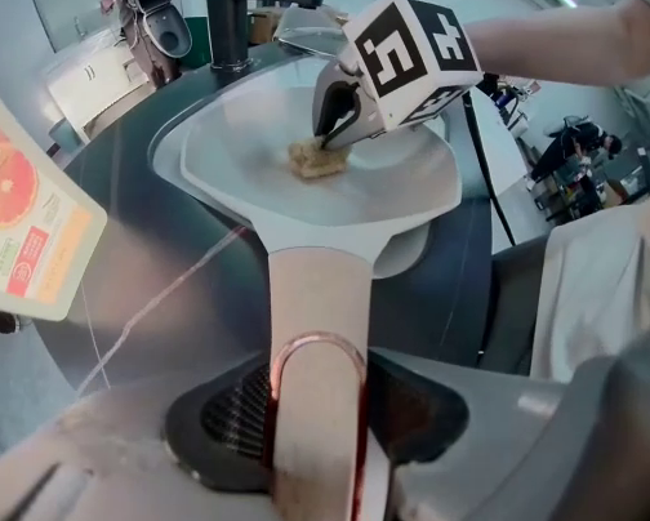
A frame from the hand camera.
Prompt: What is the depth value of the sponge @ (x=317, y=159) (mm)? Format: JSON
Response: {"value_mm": 228}

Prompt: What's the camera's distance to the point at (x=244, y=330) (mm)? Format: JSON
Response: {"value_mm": 106}

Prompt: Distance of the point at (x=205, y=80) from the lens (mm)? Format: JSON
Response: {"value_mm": 177}

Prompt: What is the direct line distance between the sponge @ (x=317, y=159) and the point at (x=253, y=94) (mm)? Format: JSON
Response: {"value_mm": 129}

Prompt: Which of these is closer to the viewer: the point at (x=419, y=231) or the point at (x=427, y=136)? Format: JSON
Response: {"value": "point at (x=419, y=231)"}

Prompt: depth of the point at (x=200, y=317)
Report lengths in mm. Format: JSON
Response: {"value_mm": 101}

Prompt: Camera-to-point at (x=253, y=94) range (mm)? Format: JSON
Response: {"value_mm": 197}

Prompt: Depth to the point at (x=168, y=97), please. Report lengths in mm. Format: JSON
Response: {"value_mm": 155}

